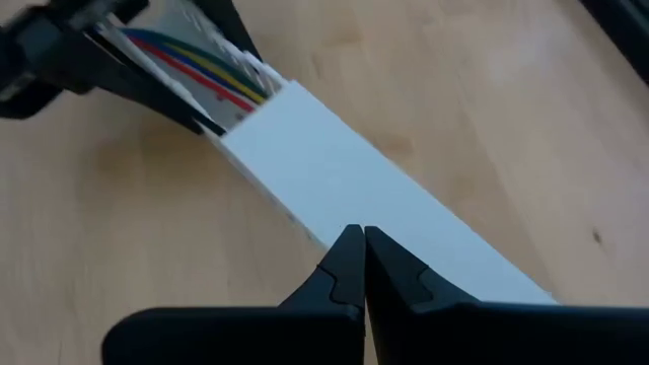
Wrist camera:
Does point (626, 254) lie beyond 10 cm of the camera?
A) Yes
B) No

A)

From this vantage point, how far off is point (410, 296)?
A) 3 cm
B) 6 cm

B)

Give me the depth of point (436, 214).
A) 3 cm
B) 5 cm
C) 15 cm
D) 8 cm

C)

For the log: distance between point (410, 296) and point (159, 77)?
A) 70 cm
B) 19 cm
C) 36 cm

B)

